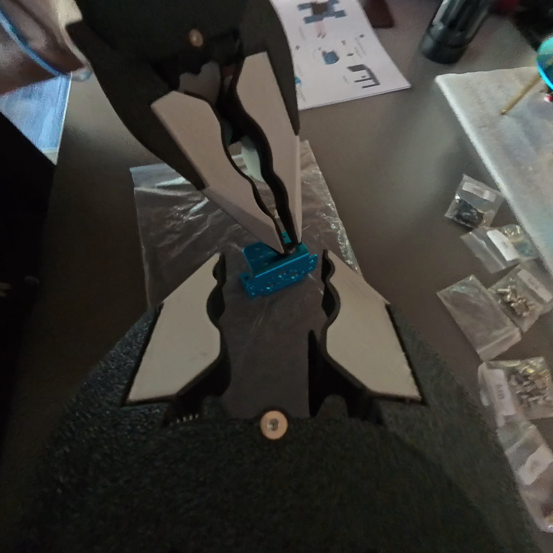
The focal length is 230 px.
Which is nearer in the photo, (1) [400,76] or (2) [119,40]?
(2) [119,40]

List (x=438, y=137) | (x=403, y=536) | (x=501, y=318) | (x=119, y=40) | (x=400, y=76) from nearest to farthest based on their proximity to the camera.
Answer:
(x=403, y=536)
(x=119, y=40)
(x=501, y=318)
(x=438, y=137)
(x=400, y=76)

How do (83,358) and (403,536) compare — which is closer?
(403,536)

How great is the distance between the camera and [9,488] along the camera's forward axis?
144mm

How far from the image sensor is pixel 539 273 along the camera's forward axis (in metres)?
0.203

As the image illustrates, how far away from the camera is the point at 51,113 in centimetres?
124.0

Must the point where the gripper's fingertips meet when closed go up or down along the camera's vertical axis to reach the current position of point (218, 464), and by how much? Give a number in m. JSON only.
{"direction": "down", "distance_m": 0.052}

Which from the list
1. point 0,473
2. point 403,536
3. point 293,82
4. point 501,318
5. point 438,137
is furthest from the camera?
point 438,137

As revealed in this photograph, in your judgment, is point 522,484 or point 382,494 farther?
point 522,484

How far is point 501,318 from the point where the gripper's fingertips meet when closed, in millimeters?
193

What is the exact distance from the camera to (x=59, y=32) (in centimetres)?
14.6

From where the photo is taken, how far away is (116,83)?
0.325 feet

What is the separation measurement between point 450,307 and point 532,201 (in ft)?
0.477

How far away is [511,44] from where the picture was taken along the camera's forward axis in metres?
0.308

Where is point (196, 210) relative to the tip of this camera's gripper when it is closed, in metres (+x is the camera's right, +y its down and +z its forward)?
(-0.072, -0.045, 0.059)

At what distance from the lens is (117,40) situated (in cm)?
9.4

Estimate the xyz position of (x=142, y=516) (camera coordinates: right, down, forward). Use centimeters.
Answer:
(-2.3, 4.1, 4.0)

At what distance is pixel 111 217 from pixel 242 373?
17.8 cm

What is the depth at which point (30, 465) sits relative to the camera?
0.485 ft

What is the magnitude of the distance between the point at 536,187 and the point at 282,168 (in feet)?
0.888

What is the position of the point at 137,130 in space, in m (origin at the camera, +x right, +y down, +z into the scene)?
(-0.063, -0.067, 0.106)

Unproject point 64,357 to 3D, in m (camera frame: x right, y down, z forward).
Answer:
(-0.154, 0.059, 0.169)

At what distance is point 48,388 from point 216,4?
9.67 inches

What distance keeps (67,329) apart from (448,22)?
1.616 ft

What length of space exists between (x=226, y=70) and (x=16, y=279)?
0.207 meters

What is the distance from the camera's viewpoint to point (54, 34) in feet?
0.491

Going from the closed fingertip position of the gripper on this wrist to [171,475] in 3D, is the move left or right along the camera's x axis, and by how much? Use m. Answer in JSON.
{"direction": "left", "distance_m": 0.019}
